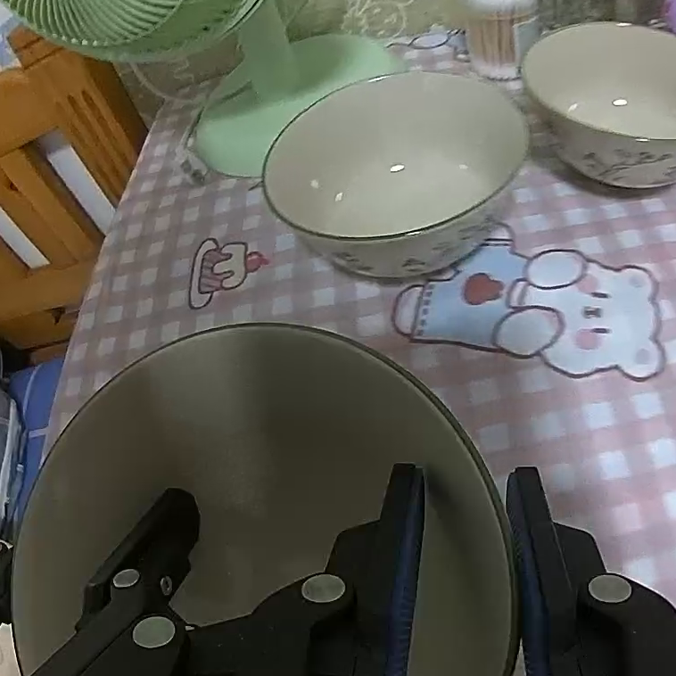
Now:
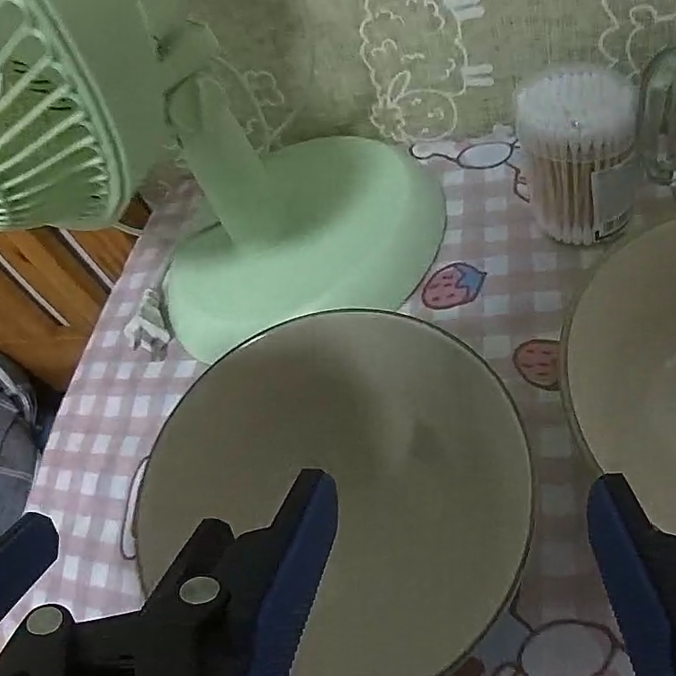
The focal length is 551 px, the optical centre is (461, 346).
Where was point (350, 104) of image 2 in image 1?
[327, 14]
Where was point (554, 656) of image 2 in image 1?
[548, 270]
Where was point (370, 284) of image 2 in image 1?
hidden
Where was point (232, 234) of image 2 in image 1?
[258, 92]
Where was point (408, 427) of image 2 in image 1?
[435, 132]
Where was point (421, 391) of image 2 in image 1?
[442, 107]
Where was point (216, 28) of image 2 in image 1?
out of view
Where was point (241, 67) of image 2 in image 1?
out of view
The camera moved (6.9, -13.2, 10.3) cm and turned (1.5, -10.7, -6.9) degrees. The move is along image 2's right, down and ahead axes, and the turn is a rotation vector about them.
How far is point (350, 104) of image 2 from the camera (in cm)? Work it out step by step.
Same point in image 1: (327, 14)
Lens distortion: too large to triangulate
Depth ≈ 33.0 cm
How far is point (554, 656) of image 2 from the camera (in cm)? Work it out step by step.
Same point in image 1: (548, 270)
Lens distortion: too large to triangulate
Depth ≈ 17.0 cm
